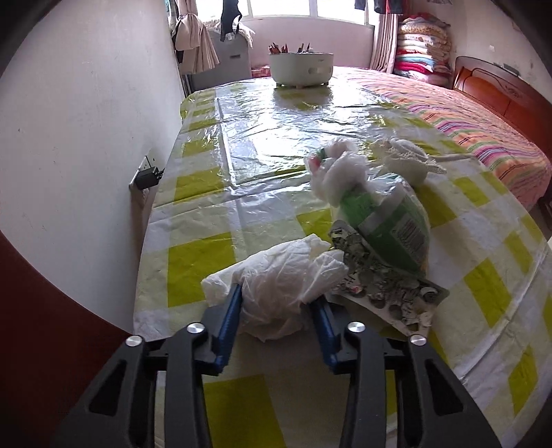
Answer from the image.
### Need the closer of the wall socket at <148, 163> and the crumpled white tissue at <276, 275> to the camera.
The crumpled white tissue

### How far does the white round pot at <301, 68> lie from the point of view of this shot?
About 46.5 centimeters

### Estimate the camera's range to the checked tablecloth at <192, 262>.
About 15.2 centimeters

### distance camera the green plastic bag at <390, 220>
About 11.4 centimeters

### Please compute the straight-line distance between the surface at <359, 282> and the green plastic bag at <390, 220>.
About 4.1 centimeters

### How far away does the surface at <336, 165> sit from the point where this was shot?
About 12.6 centimeters

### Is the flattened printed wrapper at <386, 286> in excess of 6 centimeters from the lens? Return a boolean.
True

